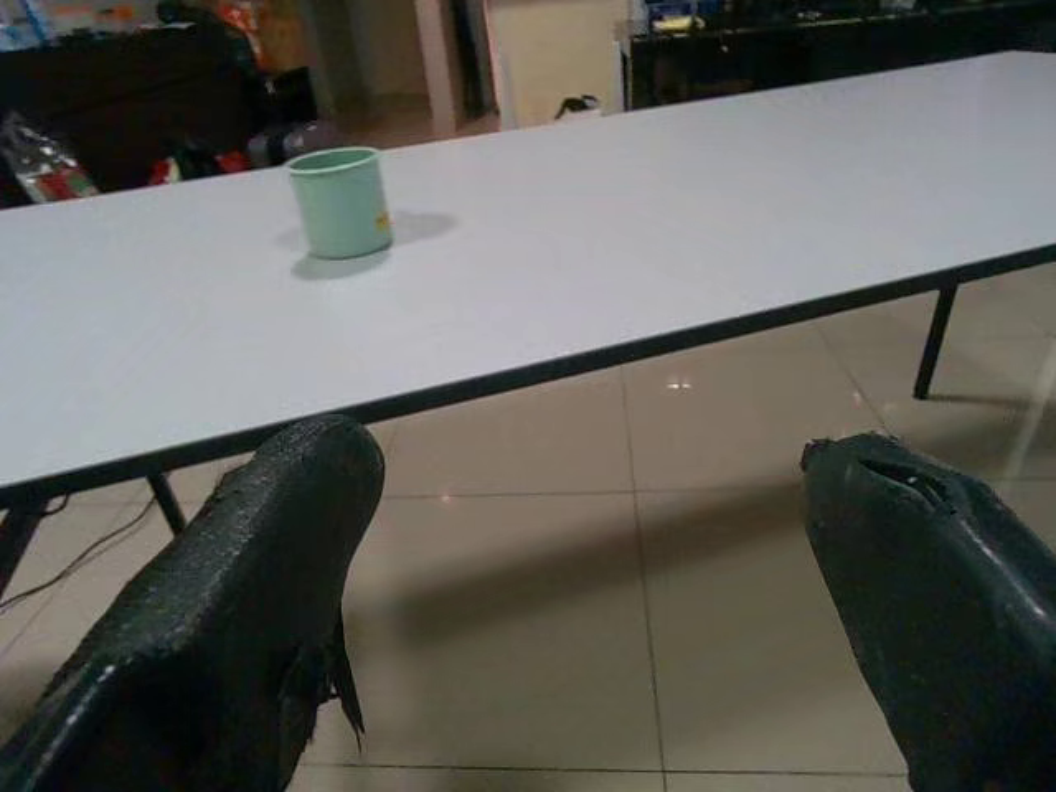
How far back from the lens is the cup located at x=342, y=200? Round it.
about 50 centimetres
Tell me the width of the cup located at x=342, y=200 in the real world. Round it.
about 6 centimetres
